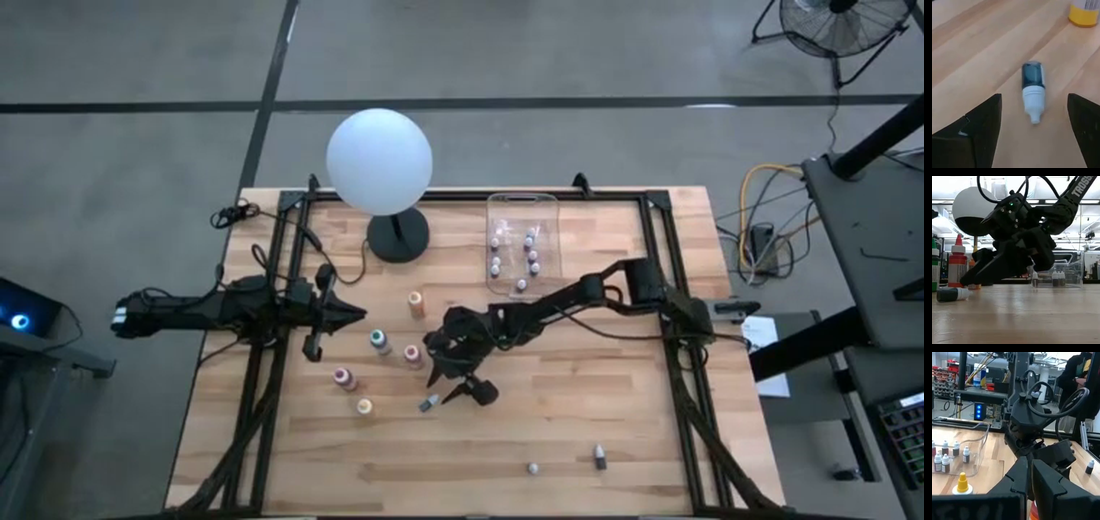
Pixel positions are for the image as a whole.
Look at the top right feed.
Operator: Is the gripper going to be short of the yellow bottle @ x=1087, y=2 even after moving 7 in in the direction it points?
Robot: nope
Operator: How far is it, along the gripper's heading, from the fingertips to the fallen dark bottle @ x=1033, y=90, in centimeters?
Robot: 1.6
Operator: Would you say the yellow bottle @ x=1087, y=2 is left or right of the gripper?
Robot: right
